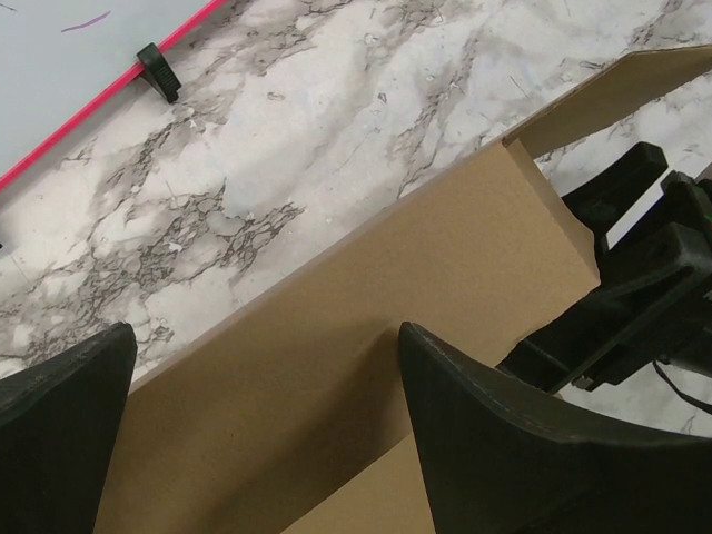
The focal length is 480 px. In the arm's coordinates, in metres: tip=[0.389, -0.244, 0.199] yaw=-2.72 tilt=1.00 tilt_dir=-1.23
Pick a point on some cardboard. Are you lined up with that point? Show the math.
Cardboard: at (268, 416)
Spot straight below the gripper: (263, 333)
Gap right in the picture ≈ 0.002 m
Gap up in the picture ≈ -0.025 m
Picture right, in the arm's axes = (cos(yaw), sin(yaw)) = (cos(-2.72), sin(-2.72)) = (-0.912, -0.409)
Picture up, in the arm's axes = (-sin(yaw), cos(yaw)) = (0.409, -0.912)
Move = gap right × picture right + gap up × picture up = 0.002 × (-0.912, -0.409) + (-0.025) × (0.409, -0.912) = (-0.012, 0.022) m
Goal = tip + move = (0.389, -0.244) + (-0.012, 0.022) = (0.377, -0.222) m
Distance to move = √((-0.012)² + 0.022²) = 0.025 m
Lined up (within 0.02 m)? 0.025 ≥ 0.02, so no
